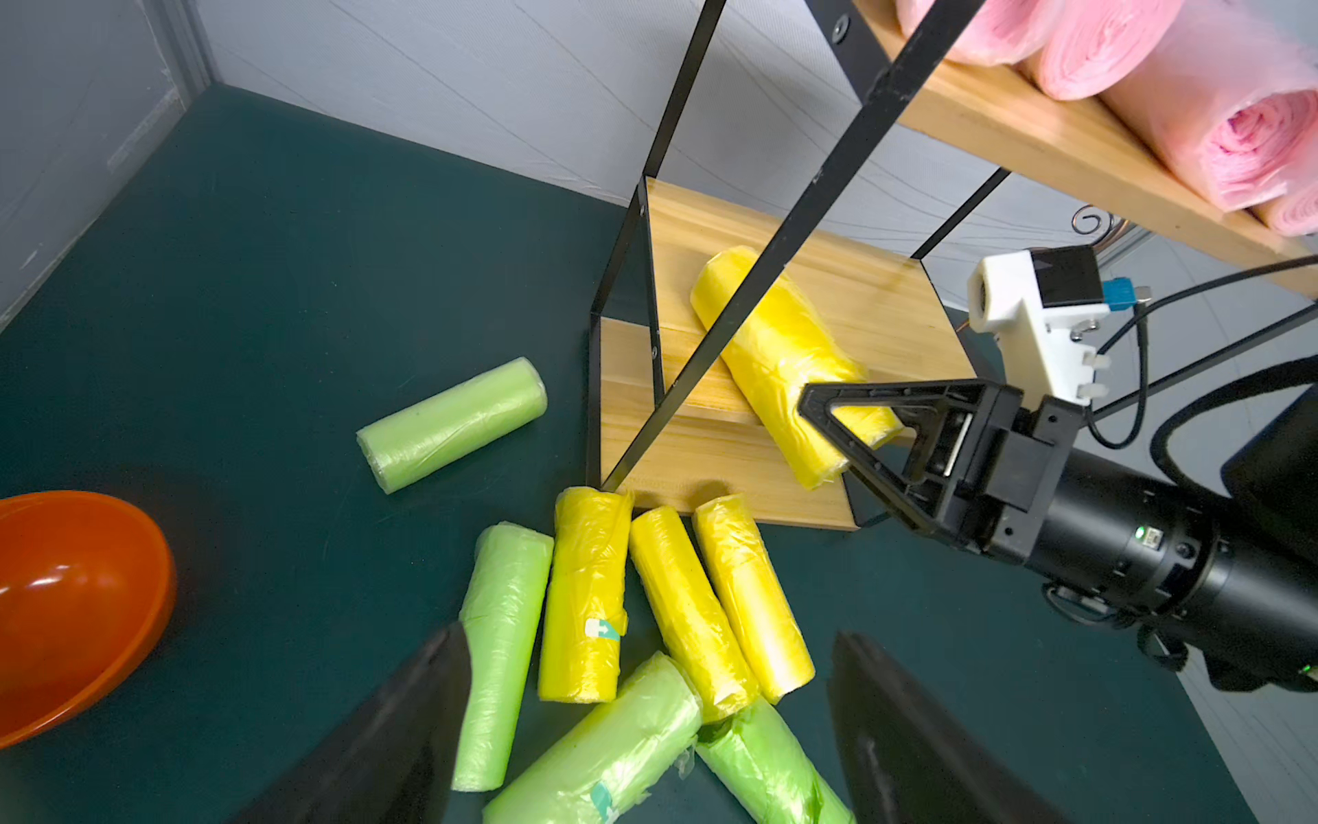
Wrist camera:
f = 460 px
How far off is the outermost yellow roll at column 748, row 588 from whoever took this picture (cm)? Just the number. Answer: 35.7
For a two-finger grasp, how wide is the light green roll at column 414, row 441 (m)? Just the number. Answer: 0.048
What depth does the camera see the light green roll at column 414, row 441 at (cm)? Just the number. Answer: 33.2
